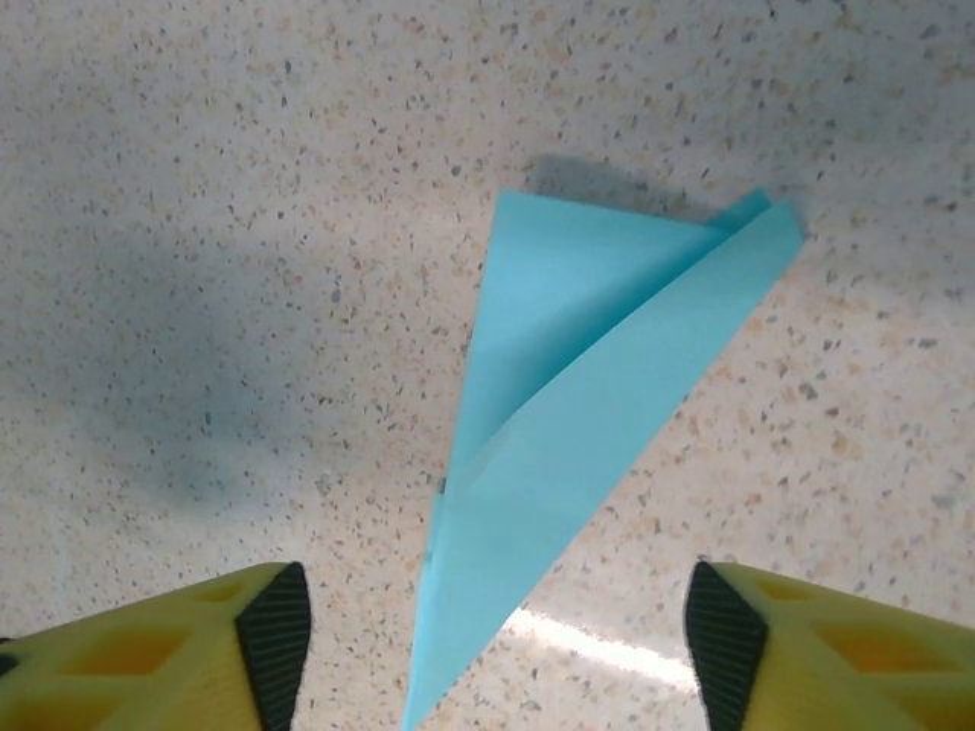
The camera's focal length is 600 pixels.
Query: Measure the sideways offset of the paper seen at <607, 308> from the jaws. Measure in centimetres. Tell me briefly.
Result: Something like 3.2 cm right.
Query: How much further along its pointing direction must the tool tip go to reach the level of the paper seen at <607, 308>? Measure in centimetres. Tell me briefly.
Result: 9.7 cm ahead.
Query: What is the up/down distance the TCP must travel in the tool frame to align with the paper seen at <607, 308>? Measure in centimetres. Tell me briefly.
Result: Estimate: 1.2 cm up.
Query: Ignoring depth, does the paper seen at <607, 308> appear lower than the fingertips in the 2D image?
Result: No.
